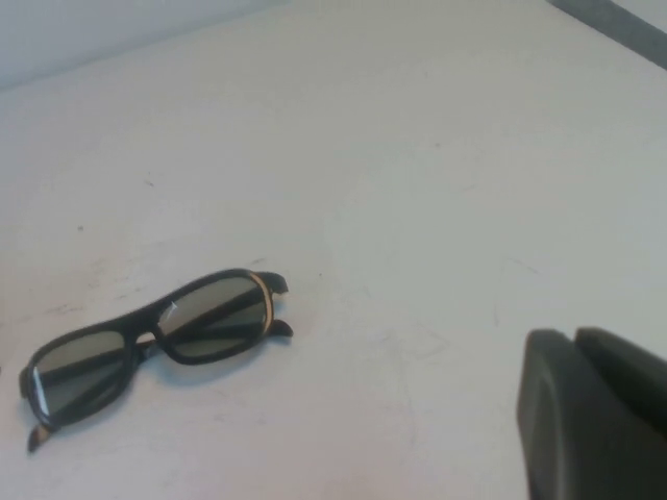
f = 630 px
the surface at column 491, row 258 observed depth ... 14 in
range to the surface at column 396, row 53 ... 22 in
depth reading for the surface at column 280, row 259 ... 16 in
the surface at column 438, row 453 vs the surface at column 415, row 345 closest ... the surface at column 438, row 453
the surface at column 396, row 281 camera range ... 14 in
the surface at column 396, row 281 distance from the surface at column 491, row 258 ... 2 in
